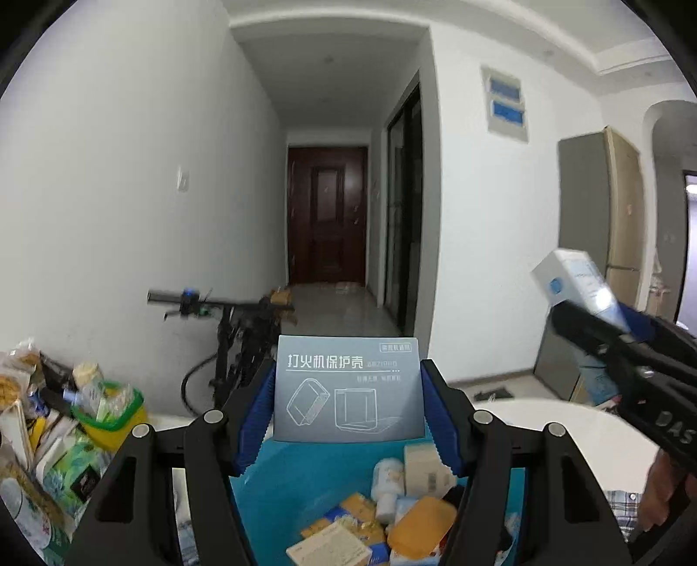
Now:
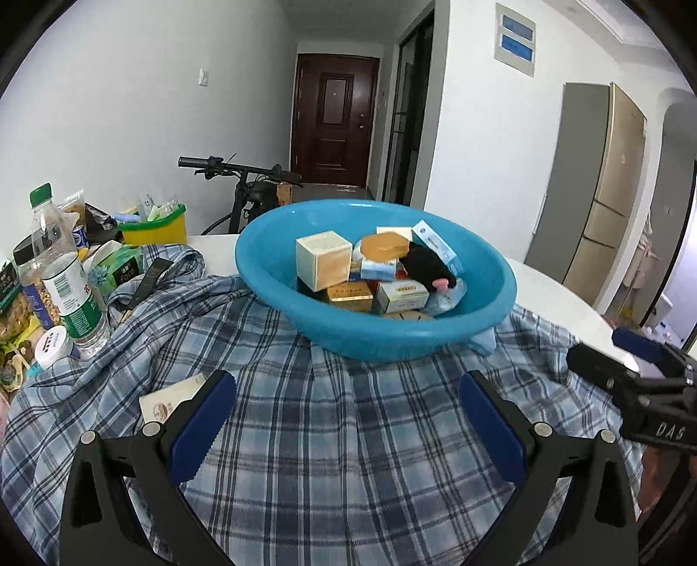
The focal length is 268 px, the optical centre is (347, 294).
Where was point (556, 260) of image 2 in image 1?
hidden
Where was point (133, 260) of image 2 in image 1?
[90, 469]
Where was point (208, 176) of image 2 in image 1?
[183, 315]
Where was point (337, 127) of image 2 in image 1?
[331, 225]
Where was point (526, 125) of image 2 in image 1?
[529, 198]
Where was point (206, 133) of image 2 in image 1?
[189, 246]
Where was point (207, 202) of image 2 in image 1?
[195, 324]
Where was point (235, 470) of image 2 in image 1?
out of view
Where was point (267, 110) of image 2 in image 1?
[259, 211]
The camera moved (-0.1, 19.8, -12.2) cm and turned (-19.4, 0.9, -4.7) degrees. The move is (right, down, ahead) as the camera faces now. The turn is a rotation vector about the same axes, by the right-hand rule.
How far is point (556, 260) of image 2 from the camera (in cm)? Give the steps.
Match in image 1: hidden, so can't triangulate
Depth ≈ 143.0 cm
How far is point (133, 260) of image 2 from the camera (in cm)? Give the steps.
Match in image 1: (90, 469)
Lens distortion: too large to triangulate
Depth ≈ 34.6 cm
